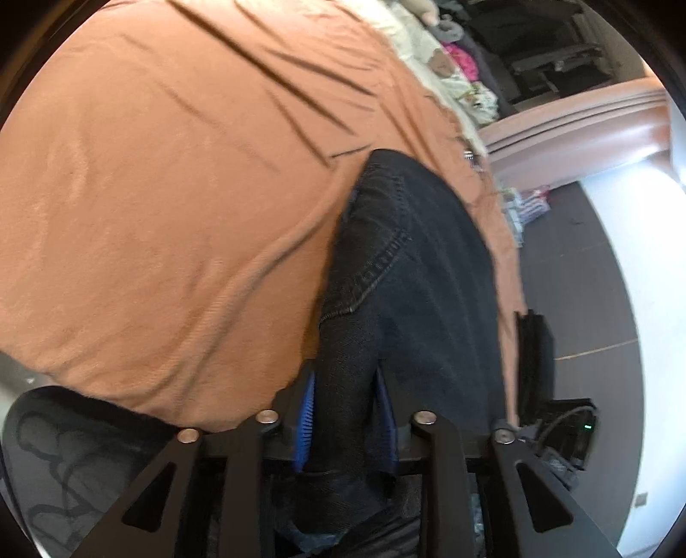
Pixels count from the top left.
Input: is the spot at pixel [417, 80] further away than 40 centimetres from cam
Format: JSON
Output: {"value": true}
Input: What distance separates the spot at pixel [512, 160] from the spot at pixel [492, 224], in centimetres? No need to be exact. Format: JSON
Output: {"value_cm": 114}
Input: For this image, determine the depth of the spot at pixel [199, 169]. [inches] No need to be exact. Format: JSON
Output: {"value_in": 5}
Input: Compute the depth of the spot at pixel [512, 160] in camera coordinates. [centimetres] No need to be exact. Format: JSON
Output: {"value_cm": 127}
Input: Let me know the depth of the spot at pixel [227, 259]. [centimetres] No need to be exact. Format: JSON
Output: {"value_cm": 13}
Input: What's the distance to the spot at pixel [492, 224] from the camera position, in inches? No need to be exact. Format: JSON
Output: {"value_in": 25}
